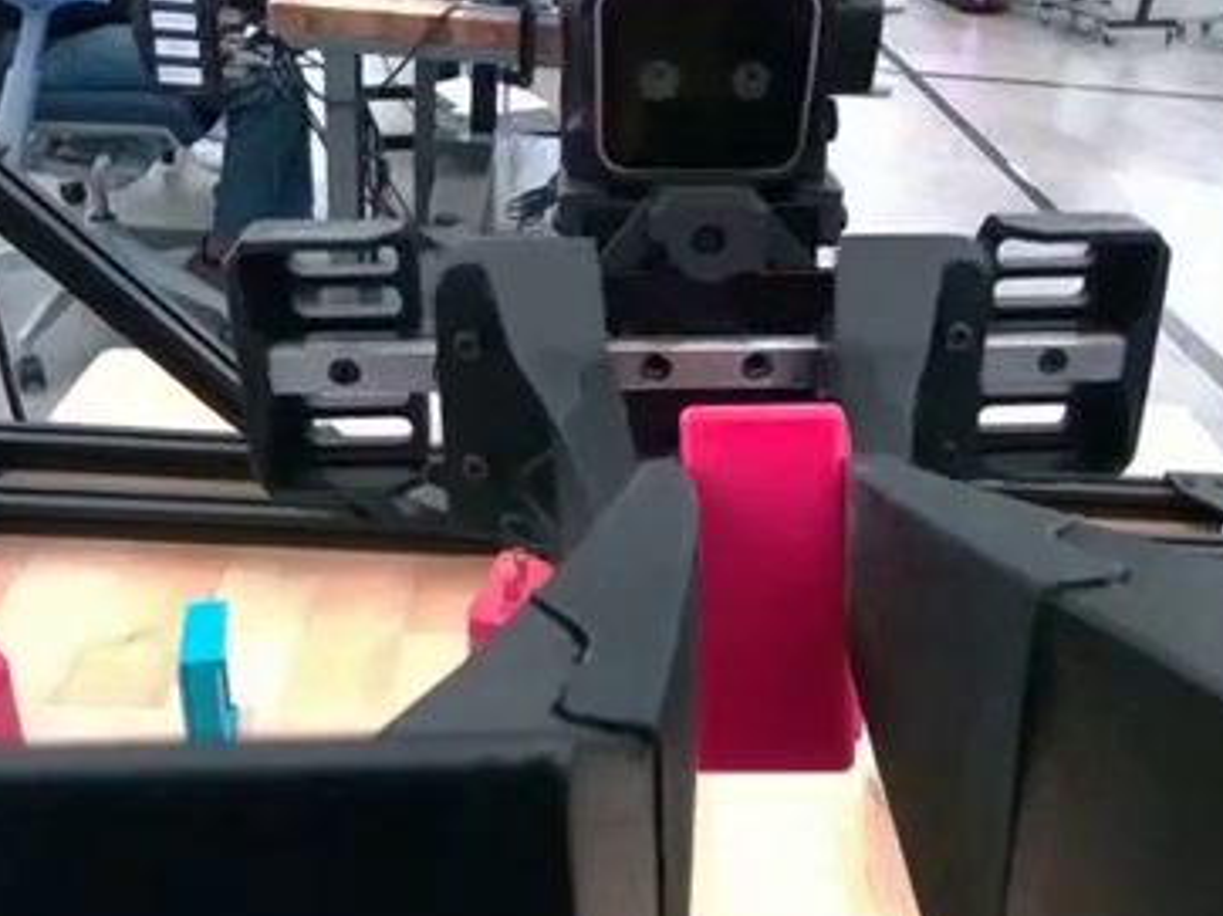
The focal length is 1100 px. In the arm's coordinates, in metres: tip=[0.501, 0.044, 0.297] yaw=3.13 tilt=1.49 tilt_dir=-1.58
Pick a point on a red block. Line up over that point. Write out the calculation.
Red block: at (765, 454)
Where the gripper would land: (780, 513)
Gap right in the image ≈ -0.002 m
Gap up in the image ≈ -0.003 m
Image right, in the arm's axes = (cos(yaw), sin(yaw)) = (cos(3.13), sin(3.13)) = (-1.000, 0.012)
Image up, in the arm's axes = (-sin(yaw), cos(yaw)) = (-0.012, -1.000)
Move = gap right × image right + gap up × image up = -0.002 × (-1.000, 0.012) + (-0.003) × (-0.012, -1.000) = (0.002, 0.003) m
Goal = tip + move = (0.501, 0.044) + (0.002, 0.003) = (0.503, 0.047) m
Distance to move = √(0.002² + 0.003²) = 0.004 m
Already lined up (within 0.02 m)? 0.004 < 0.02, so yes
